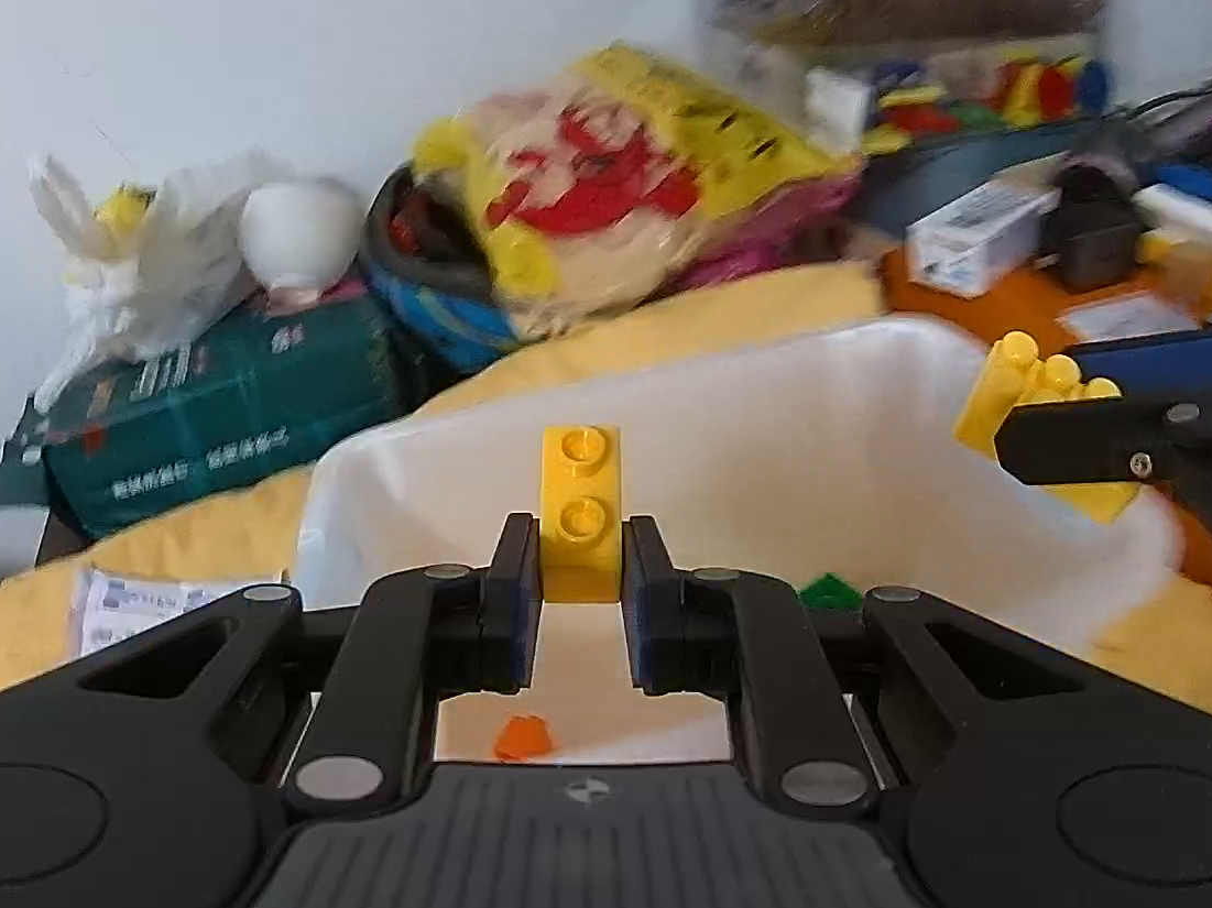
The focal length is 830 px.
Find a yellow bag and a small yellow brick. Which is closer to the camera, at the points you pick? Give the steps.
Yellow bag: pixel (636, 186), depth ≈ 49.0 cm
Small yellow brick: pixel (578, 505), depth ≈ 13.3 cm
Depths: 13.3 < 49.0
Answer: small yellow brick
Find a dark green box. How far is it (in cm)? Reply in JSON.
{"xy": [229, 417], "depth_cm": 50.4}
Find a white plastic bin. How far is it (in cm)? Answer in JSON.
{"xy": [1121, 566], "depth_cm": 20.1}
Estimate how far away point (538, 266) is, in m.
0.485
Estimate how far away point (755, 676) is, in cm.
7.7
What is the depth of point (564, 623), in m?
0.373
